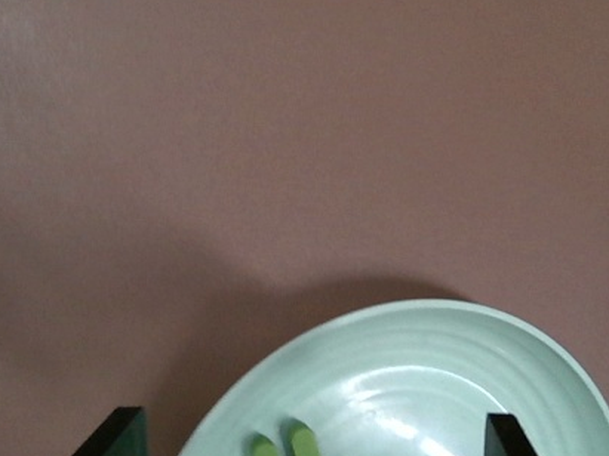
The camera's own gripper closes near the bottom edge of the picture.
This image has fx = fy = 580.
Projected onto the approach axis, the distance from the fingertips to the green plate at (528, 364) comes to 0.07m.
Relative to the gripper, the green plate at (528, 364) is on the right.
